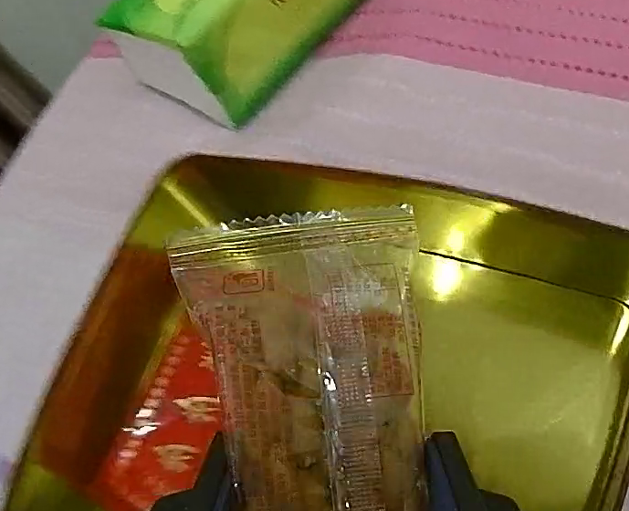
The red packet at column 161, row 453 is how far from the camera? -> 18.8 centimetres
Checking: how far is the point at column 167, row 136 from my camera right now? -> 29.4 centimetres
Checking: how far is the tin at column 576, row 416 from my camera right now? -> 15.6 centimetres
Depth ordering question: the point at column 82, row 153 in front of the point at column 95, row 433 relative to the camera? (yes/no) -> No
